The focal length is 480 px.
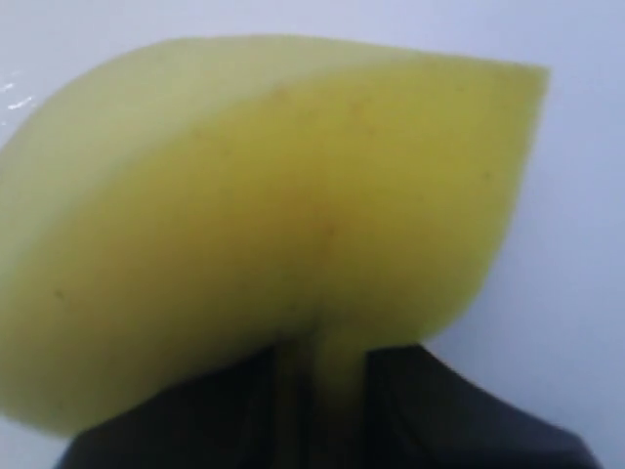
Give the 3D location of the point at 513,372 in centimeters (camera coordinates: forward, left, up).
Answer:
(14.1, -5.9, -4.7)

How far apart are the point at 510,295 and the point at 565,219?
2.5 centimetres

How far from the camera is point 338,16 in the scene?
10.7cm

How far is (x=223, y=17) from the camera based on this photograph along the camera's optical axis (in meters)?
0.107

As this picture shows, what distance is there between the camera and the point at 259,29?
107 millimetres

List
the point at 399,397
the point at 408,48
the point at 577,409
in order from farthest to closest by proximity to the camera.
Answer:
the point at 577,409
the point at 408,48
the point at 399,397

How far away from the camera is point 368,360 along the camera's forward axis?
0.092 metres

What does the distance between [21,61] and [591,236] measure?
14.4 cm

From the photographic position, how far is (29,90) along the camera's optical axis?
0.109 meters

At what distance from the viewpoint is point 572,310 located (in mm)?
135

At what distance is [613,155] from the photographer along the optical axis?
0.120m

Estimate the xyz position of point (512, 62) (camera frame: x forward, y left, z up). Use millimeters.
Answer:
(112, -46, 35)

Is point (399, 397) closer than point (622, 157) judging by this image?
Yes

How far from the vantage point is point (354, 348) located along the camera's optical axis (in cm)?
9.5

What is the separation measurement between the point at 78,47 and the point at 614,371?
167 millimetres

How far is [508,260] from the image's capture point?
128 mm

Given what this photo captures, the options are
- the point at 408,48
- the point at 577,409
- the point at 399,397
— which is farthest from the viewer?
the point at 577,409

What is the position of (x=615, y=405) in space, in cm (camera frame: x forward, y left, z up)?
(14.7, -9.3, -5.9)

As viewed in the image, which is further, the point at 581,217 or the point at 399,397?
the point at 581,217

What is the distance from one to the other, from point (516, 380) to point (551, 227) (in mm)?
48
